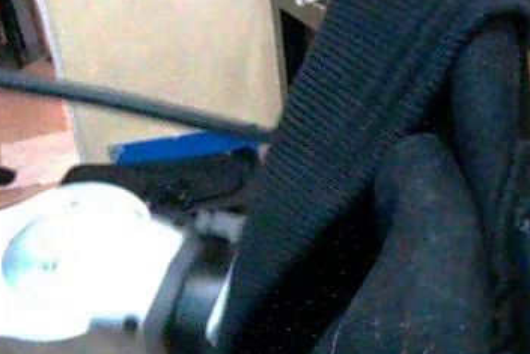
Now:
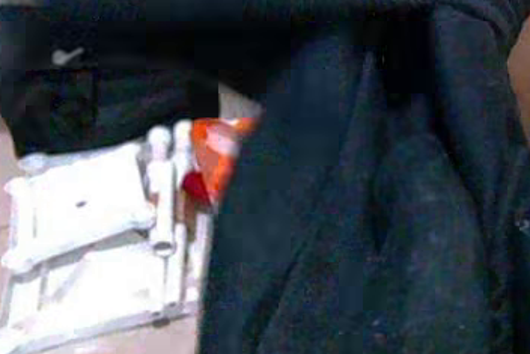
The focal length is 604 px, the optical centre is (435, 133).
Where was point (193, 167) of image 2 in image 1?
hidden
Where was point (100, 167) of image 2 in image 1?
hidden
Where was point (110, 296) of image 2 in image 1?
out of view
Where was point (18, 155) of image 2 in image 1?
hidden
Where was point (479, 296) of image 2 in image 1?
on the gripper
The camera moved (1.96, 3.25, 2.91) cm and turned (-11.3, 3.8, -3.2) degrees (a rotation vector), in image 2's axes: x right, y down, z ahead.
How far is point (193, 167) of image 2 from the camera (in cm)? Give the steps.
Same point in image 1: hidden, so can't triangulate
Depth by eye ≈ 118.8 cm
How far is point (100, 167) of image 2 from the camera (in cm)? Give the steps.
Same point in image 1: hidden, so can't triangulate
Depth by eye ≈ 116.9 cm
